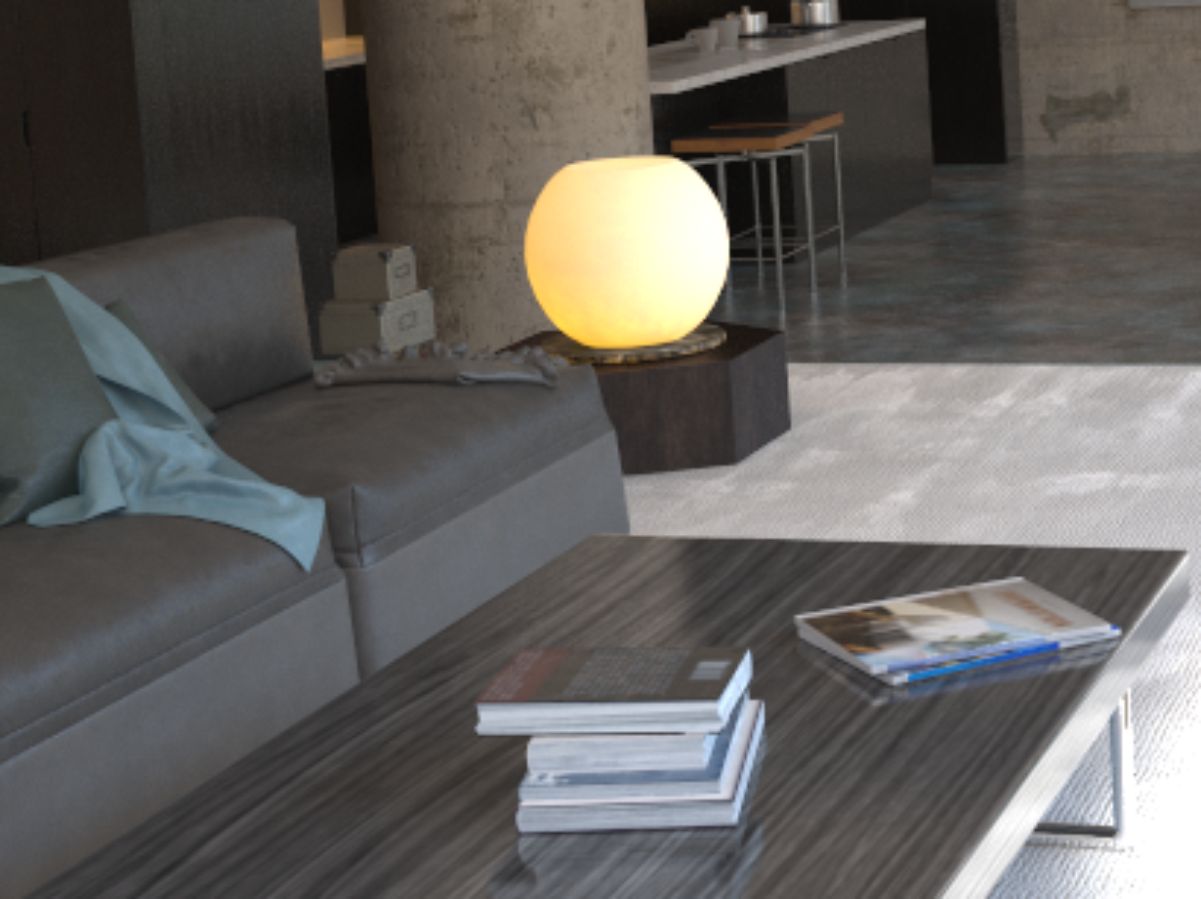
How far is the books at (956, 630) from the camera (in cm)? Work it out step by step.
Edge pixels: (813, 646), (1095, 617)
Real size ≈ 35.4 cm
Size in pixels = √((1095 − 813)² + (646 − 617)²) = 283 px
Focal length ≈ 2600 px
Distance = focal length × real size ÷ size in pixels = 2600 × 35.4 ÷ 283 = 325.2 cm
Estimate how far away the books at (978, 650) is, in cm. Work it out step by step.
Edge pixels: (796, 628), (1114, 648)
Real size ≈ 39.7 cm
Size in pixels = √((1114 − 796)² + (648 − 628)²) = 319 px
Distance = focal length × real size ÷ size in pixels = 2600 × 39.7 ÷ 319 = 323.6 cm
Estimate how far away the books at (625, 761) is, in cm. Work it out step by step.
Edge pixels: (517, 825), (766, 730)
Real size ≈ 28.7 cm
Size in pixels = √((766 − 517)² + (825 − 730)²) = 267 px
Distance = focal length × real size ÷ size in pixels = 2600 × 28.7 ÷ 267 = 279.5 cm
